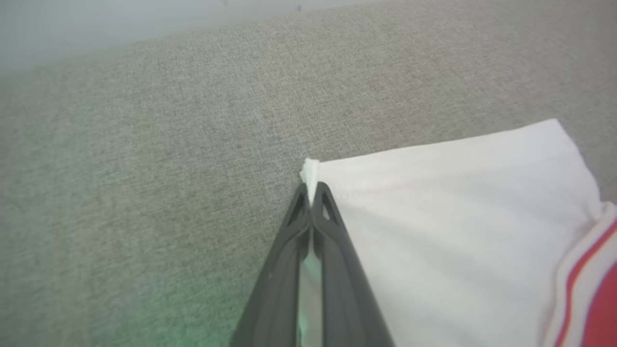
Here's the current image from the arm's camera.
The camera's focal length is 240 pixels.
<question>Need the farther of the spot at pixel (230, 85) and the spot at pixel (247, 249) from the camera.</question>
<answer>the spot at pixel (230, 85)</answer>
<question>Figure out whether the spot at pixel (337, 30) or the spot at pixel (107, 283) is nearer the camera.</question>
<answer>the spot at pixel (107, 283)</answer>
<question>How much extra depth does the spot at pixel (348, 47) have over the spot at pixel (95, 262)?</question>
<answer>approximately 44mm</answer>
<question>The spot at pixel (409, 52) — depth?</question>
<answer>approximately 119mm</answer>
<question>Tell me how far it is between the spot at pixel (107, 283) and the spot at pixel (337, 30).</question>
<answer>approximately 145mm</answer>
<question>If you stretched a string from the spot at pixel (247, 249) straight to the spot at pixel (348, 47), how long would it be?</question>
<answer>approximately 106mm</answer>
